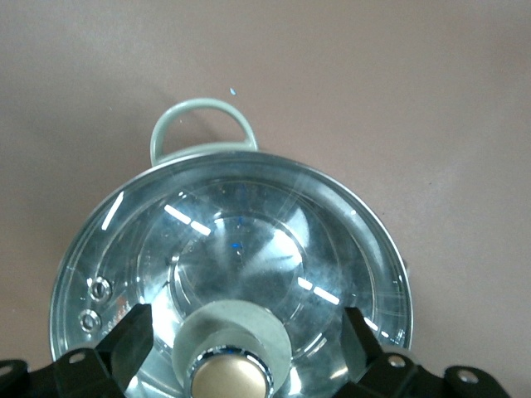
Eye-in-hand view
- From the gripper's perspective, how far above or below its aim is the lid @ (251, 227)? I need it in centimetres.
- Up: 2.6 centimeters
- what's the forward distance to the lid from the fingertips along the gripper's pointing direction
I need it in centimetres.
- ~14.6 centimeters
